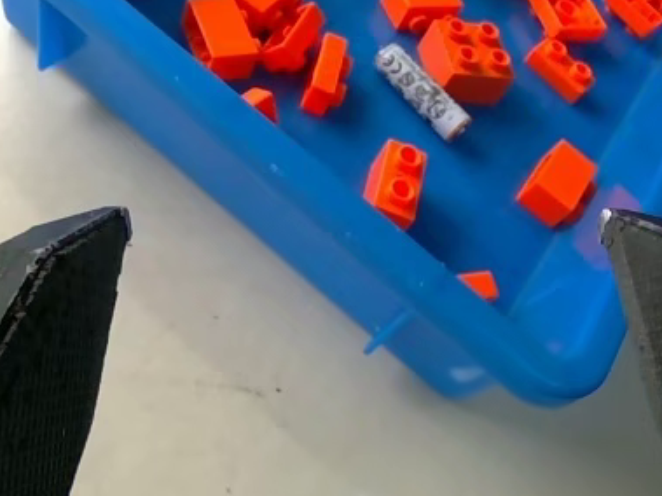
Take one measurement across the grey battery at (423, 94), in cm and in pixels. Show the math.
Actual size ≈ 4.4 cm
Endpoints: (381, 50), (459, 131)
Size in the image = √((459 - 381)² + (131 - 50)²) = 112 px
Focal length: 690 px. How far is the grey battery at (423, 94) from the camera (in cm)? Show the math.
Depth = focal length · actual size / size in the image = 690 · 4.4 / 112 = 27.1 cm
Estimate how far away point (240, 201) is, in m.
0.214
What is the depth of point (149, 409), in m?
0.183
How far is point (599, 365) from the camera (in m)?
0.165
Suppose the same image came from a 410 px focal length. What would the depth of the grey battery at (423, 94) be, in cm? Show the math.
Depth = focal length · actual size / size in the image = 410 · 4.4 / 112 = 16.1 cm
